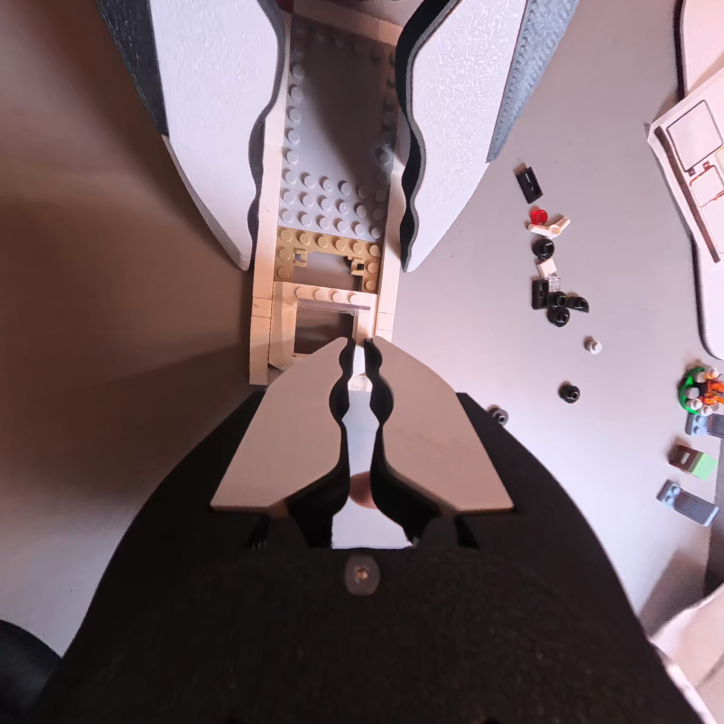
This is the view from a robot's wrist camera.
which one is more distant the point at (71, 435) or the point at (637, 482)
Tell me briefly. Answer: The farther one is the point at (637, 482).
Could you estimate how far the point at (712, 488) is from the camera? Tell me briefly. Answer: Looks like 0.225 m.
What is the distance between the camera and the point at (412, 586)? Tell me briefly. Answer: Approximately 0.048 m.
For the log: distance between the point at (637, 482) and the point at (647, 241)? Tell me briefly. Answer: Roughly 0.159 m.
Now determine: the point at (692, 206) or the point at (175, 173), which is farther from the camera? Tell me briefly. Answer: The more distant is the point at (692, 206).
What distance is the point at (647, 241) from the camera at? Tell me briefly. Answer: The depth is 0.181 m.
